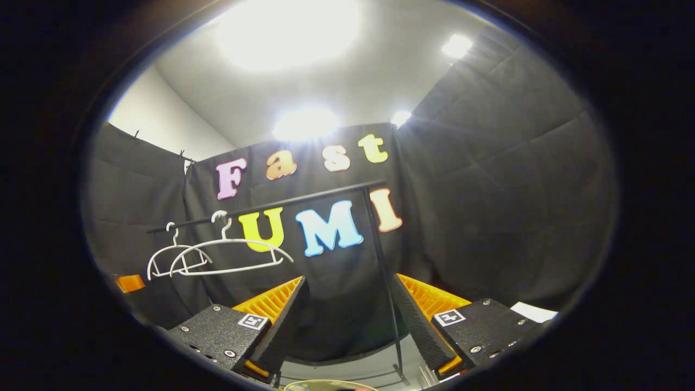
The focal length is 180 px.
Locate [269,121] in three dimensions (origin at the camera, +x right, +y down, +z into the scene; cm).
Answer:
(-145.6, -161.8, 263.7)

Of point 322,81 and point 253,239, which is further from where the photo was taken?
point 322,81

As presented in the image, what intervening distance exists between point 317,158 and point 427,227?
3.042 feet

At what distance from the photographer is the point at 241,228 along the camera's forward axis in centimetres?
102.1

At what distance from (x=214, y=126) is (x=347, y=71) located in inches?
95.05

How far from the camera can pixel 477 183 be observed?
62.2 cm

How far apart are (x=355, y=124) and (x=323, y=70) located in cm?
178.5

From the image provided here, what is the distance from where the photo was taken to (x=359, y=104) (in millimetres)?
2727

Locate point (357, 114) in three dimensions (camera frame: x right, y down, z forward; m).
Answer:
(0.170, -1.907, 3.057)

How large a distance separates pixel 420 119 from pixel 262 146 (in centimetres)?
120.3

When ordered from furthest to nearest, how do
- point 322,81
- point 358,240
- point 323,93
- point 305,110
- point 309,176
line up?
point 305,110
point 323,93
point 322,81
point 309,176
point 358,240

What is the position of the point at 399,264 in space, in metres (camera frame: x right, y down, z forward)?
(0.323, 0.464, 1.003)

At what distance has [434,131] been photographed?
851mm

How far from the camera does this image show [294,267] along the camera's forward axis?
92.1 centimetres

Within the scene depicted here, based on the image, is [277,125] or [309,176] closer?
[309,176]

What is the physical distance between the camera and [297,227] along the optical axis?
102.2 cm

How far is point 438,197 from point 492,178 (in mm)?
407

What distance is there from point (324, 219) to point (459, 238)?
782 millimetres

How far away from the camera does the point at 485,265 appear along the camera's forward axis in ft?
1.853

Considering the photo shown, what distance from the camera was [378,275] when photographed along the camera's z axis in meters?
0.944

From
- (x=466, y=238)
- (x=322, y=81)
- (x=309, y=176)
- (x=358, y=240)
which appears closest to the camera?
(x=466, y=238)

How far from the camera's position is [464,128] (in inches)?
24.54

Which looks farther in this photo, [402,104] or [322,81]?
[402,104]
